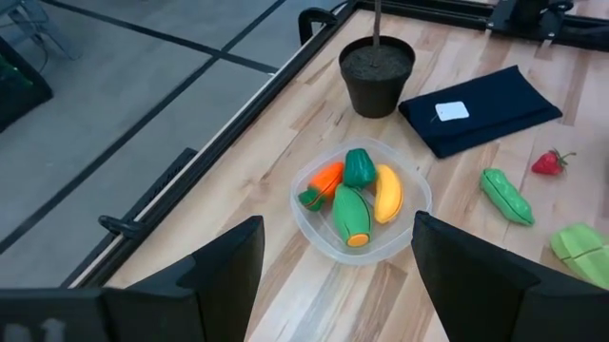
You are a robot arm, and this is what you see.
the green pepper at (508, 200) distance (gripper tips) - 39.3cm.
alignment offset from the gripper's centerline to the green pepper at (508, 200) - Right: 25.6cm, then down: 11.6cm.
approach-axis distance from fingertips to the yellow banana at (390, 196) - 29.0cm.
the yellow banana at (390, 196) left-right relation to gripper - Right.
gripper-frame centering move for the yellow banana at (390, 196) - Right: 10.2cm, then down: 11.7cm.
